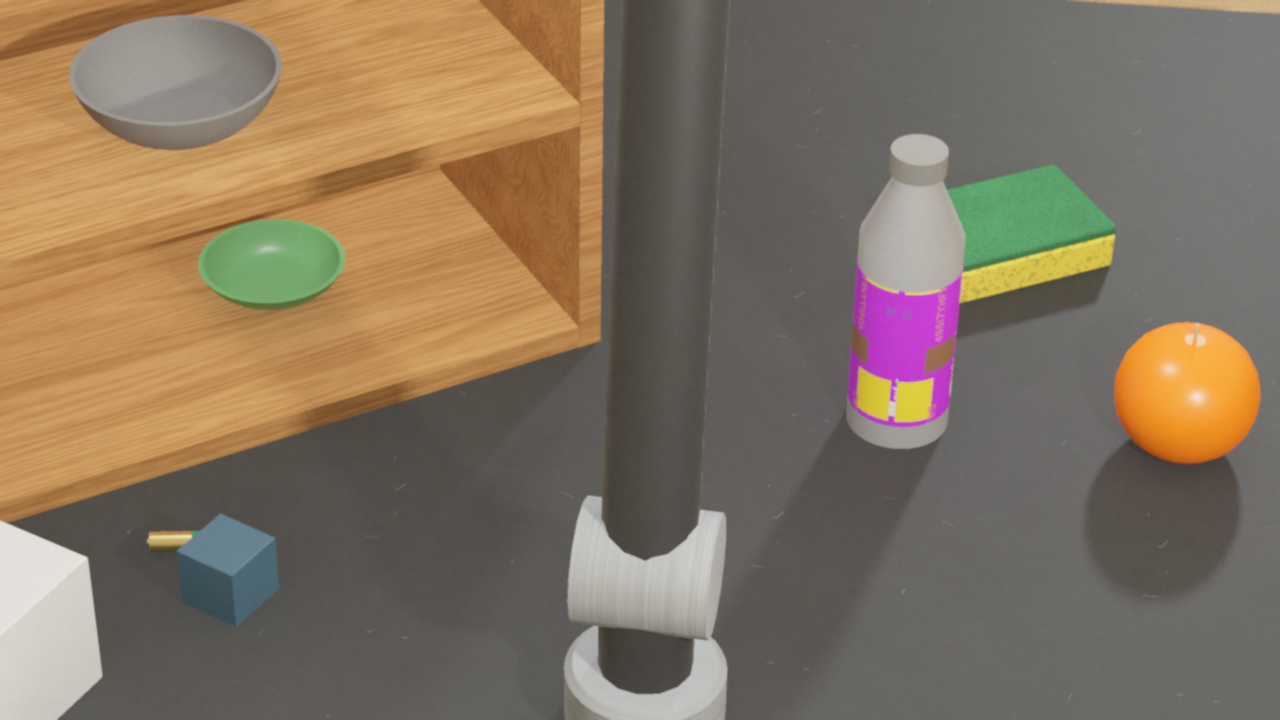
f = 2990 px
Query: I'd like to know the distance between the bottle at (906, 302) and the bowl at (176, 80). A rough figure will do. Answer in a sentence.
Result: I get 0.4 metres.
Query: What is the distance between the spot at pixel (757, 439) and the sponge at (1028, 231), measured point to point? A rough figure will do. Tell me briefly.
Result: Close to 0.2 metres.
Query: Has the bowl at (176, 80) got more than 2.4 metres of space between it and the camera? Write 1 for yes and 0 for no.
Result: 0
Query: Measure the spot at pixel (436, 271) to the spot at pixel (37, 475), straight line. A rough figure will do. Answer in a sentence.
Result: It comes to 0.3 metres.
Query: How far is the bottle at (906, 302) from where the picture was taken? A rough figure will do. Tell me briefly.
Result: Maybe 1.6 metres.
